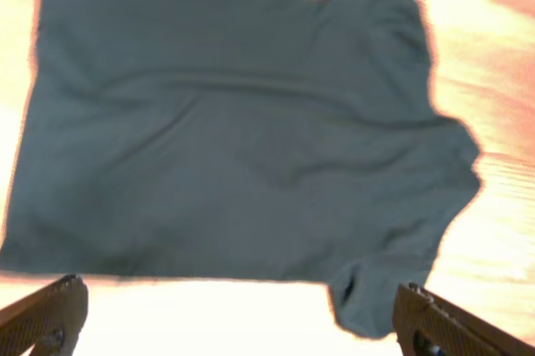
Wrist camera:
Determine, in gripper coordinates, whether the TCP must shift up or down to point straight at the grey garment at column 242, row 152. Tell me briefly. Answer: You'd move down.
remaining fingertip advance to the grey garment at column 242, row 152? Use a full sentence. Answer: The remaining forward travel before the fingers are even with the grey garment at column 242, row 152 is 12.7 inches.
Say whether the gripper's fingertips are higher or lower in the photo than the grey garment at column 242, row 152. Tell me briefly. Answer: The gripper's fingertips are lower in the photo.
